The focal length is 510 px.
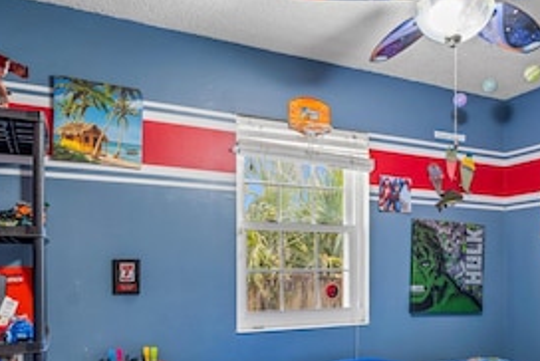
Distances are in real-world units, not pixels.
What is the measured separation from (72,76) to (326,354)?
2.37m

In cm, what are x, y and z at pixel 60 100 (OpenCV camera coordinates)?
(-114, -41, 320)

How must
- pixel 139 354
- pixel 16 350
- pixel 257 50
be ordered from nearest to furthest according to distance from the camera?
pixel 16 350
pixel 139 354
pixel 257 50

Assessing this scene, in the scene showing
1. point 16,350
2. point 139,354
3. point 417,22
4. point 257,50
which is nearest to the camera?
point 16,350

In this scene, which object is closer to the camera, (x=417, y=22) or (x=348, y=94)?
(x=417, y=22)

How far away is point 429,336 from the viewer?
377 centimetres

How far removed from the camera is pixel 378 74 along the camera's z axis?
399cm

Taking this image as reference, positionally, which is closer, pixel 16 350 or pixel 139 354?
pixel 16 350

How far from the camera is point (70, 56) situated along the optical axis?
3.28 m

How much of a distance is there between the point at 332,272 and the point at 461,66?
1778mm

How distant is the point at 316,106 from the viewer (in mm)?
3751

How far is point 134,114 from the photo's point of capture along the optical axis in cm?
330

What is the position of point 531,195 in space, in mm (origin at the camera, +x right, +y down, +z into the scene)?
(2205, 127, 4031)

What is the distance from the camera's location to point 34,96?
10.4ft

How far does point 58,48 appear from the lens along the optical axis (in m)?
3.27

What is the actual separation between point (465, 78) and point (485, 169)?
2.72 feet

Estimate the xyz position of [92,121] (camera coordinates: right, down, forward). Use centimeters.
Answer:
(-99, -29, 321)

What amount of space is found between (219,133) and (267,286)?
42.0 inches

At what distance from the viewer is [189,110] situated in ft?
11.3

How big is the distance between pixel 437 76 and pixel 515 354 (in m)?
2.40

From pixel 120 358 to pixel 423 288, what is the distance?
2.28 meters

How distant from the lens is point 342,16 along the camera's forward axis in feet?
10.4

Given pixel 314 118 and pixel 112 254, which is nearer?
pixel 112 254
